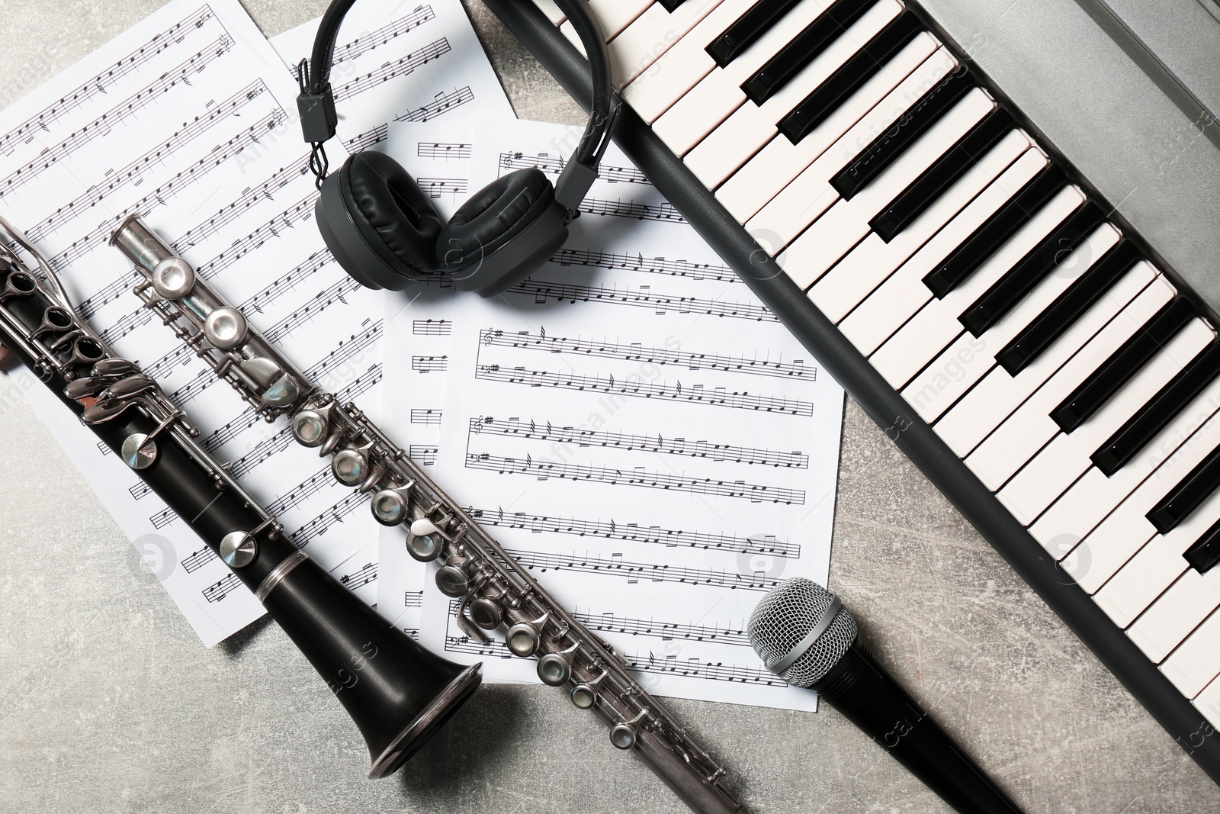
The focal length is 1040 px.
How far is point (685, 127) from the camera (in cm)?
48.2
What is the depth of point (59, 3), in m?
0.591
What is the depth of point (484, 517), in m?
0.578
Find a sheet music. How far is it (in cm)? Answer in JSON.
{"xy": [636, 435], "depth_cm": 57.8}
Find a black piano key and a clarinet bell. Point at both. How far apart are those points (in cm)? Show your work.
Black piano key: pixel (1031, 270), depth: about 47.3 cm
Clarinet bell: pixel (378, 670), depth: about 52.6 cm
Offset in the image plane: about 36.5 cm
Depth offset = 52.6 - 47.3 = 5.3 cm
Distance = sqrt(offset in the image plane^2 + depth offset^2) = sqrt(36.5^2 + 5.3^2) = 36.9 cm
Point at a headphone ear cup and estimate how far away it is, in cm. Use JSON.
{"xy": [503, 233], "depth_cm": 52.1}
